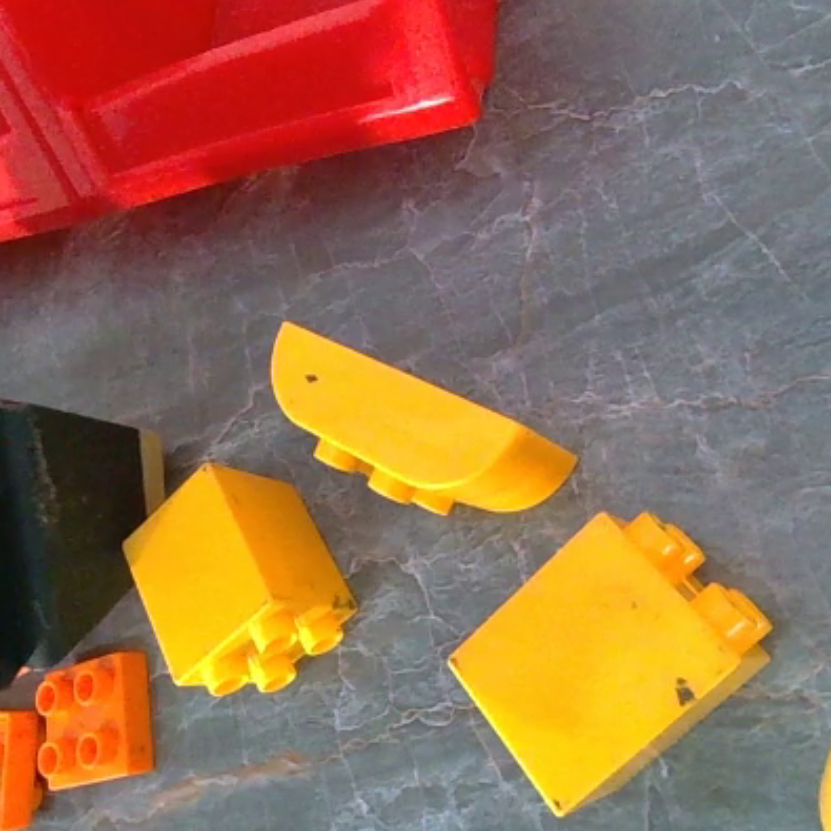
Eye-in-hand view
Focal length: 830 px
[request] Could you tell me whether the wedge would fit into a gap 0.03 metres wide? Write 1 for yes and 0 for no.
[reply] 0
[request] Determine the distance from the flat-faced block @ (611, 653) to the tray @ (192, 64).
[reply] 0.16 metres
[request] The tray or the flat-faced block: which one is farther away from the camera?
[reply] the tray
